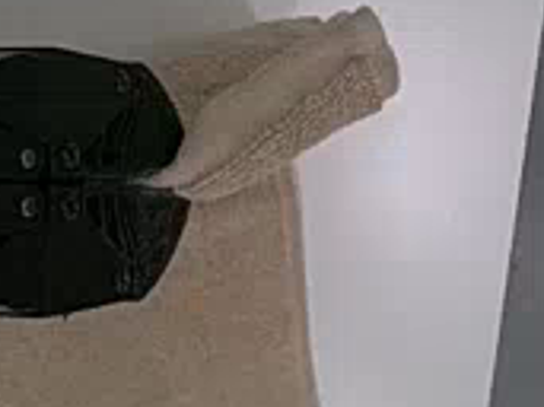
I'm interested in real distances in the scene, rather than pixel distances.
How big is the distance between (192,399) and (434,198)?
18.7 centimetres

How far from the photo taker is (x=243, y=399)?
0.442 metres

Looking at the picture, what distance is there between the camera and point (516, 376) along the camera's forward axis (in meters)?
2.165

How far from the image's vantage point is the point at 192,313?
39.4 cm

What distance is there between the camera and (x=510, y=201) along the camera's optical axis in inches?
17.66

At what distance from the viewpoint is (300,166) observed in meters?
0.376

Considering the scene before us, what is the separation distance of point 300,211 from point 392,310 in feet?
0.386

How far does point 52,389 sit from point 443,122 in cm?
25.1

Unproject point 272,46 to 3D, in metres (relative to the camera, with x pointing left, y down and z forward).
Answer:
(-0.001, -0.073, 0.323)

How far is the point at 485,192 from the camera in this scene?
43.5cm

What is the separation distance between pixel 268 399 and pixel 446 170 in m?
0.184

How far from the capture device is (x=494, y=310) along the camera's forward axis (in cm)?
50.5

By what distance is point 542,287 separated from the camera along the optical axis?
1.966 metres

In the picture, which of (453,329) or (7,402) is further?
(453,329)

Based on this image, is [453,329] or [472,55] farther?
[453,329]

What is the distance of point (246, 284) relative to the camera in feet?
1.315

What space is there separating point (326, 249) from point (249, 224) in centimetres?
5.7

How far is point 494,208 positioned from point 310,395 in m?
0.177

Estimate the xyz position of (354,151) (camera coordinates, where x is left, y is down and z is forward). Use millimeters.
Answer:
(-47, -29, 383)

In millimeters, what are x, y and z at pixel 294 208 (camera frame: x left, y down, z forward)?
(-14, 3, 389)
